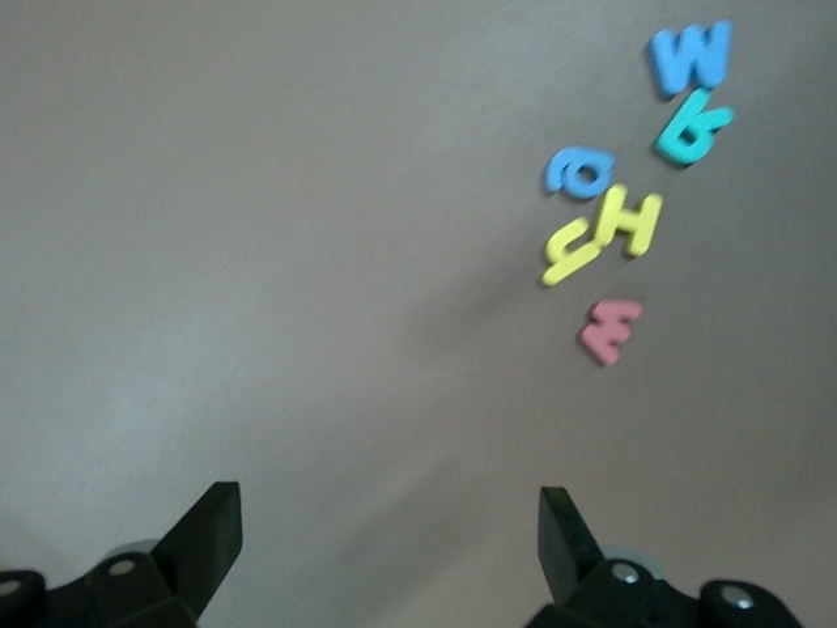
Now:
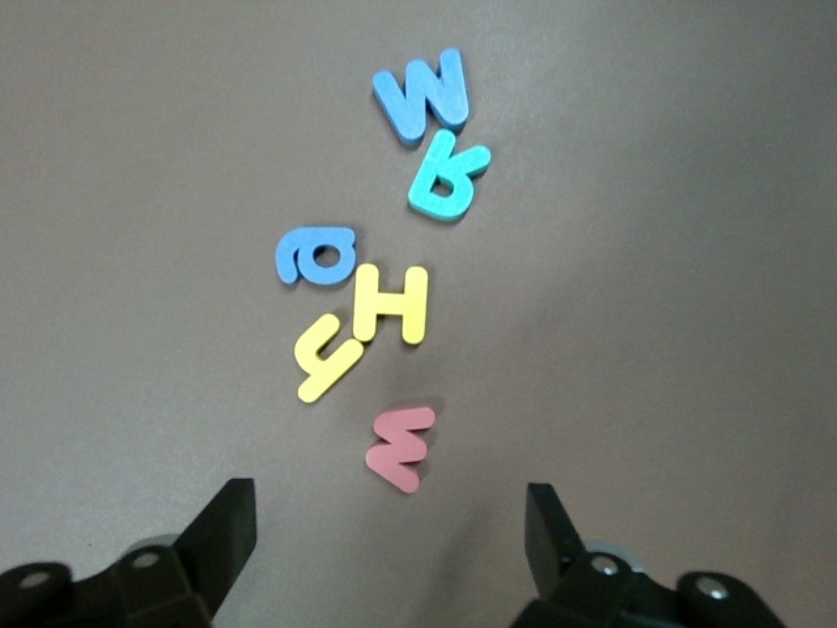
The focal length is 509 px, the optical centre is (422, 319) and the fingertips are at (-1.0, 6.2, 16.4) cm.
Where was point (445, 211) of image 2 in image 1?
[685, 156]
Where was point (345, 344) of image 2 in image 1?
[587, 245]
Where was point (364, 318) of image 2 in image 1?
[606, 227]
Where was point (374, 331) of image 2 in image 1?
[611, 239]
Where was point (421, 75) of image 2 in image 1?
[694, 39]
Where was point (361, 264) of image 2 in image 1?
[613, 186]
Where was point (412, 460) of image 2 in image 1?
[616, 341]
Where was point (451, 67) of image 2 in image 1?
[721, 36]
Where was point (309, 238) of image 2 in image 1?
[578, 158]
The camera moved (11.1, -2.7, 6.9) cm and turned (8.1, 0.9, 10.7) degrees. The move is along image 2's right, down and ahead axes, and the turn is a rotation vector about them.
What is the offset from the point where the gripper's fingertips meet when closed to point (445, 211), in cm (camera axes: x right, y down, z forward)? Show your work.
In image 1: (685, 156)
Lens distortion: small
With the camera's turn undone = (685, 156) rotated by (-8.1, -0.9, -10.7) degrees = (638, 190)
Parallax in x = 638 − 445 = 193 px
Pixels from centre = 638 − 422 = 216 px
Depth = (focal length × move right − pixels from centre × move ahead) ÷ parallax = (509 × 11.1 − 216 × 6.9) ÷ 193 = (5649.9 − 1490.4) ÷ 193 = 4159.5 ÷ 193 = 21.6 cm
Right of the camera = (x − centre x) × depth ÷ focal length = (445 − 422) × 21.6 ÷ 509 = 1.0 cm
Down from the camera = (y − centre y) × depth ÷ focal length = (211 − 319) × 21.6 ÷ 509 = -4.6 cm
From the fingertips = (right, down, depth) − fingertips = (1.0, -4.6, 21.6) − (-1.0, 6.2, 16.4) = (2.0, -10.8, 5.2) cm
Between the fingers? no
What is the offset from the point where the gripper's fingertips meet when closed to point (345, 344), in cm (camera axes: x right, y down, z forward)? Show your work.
In image 1: (587, 245)
Lens distortion: small
With the camera's turn undone = (587, 245) rotated by (-8.1, -0.9, -10.7) degrees = (566, 289)
Parallax in x = 566 − 345 = 221 px
Pixels from centre = 566 − 422 = 144 px
Depth = (focal length × move right − pixels from centre × move ahead) ÷ parallax = (509 × 11.1 − 144 × 6.9) ÷ 221 = (5649.9 − 993.6) ÷ 221 = 4656.3 ÷ 221 = 21.1 cm
Right of the camera = (x − centre x) × depth ÷ focal length = (345 − 422) × 21.1 ÷ 509 = -3.2 cm
Down from the camera = (y − centre y) × depth ÷ focal length = (344 − 319) × 21.1 ÷ 509 = 1.0 cm
From the fingertips = (right, down, depth) − fingertips = (-3.2, 1.0, 21.1) − (-1.0, 6.2, 16.4) = (-2.2, -5.2, 4.7) cm
Between the fingers? no
